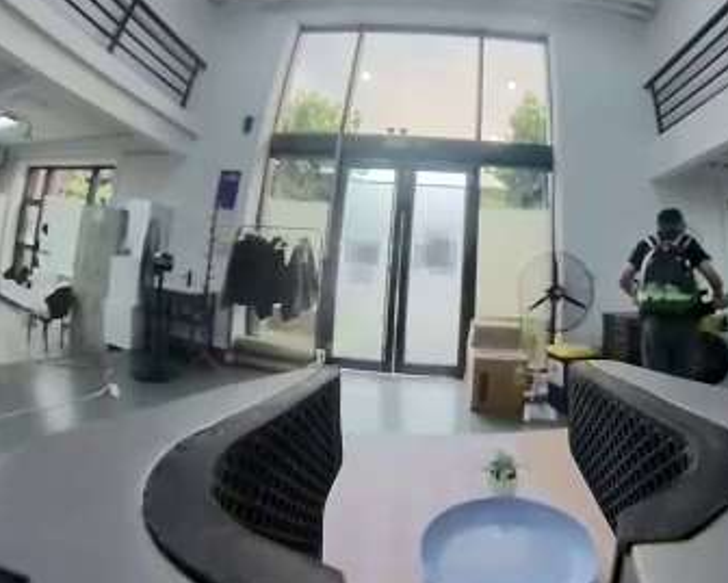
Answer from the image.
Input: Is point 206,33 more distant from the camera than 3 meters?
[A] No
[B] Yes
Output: B
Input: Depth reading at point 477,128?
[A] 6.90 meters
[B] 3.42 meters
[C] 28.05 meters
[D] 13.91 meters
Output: B
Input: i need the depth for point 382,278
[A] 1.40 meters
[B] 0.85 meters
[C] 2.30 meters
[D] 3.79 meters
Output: D
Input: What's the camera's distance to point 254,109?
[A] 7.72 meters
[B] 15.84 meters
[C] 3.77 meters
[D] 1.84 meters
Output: C
